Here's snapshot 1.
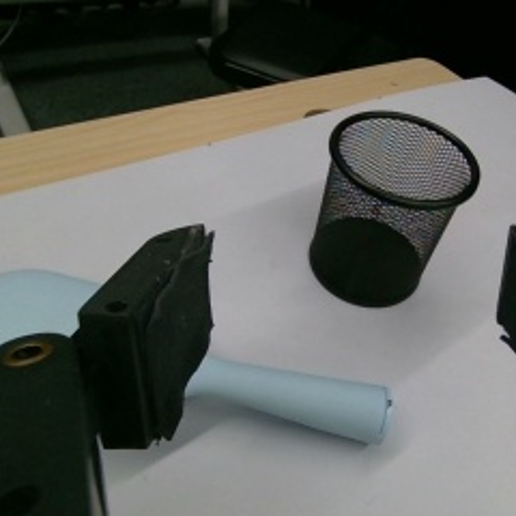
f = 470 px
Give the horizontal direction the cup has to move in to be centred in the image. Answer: left
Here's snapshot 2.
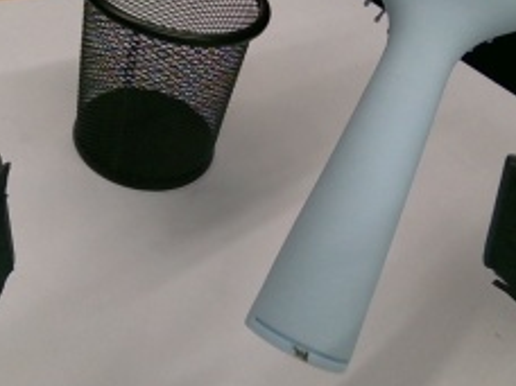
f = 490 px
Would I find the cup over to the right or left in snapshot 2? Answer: left
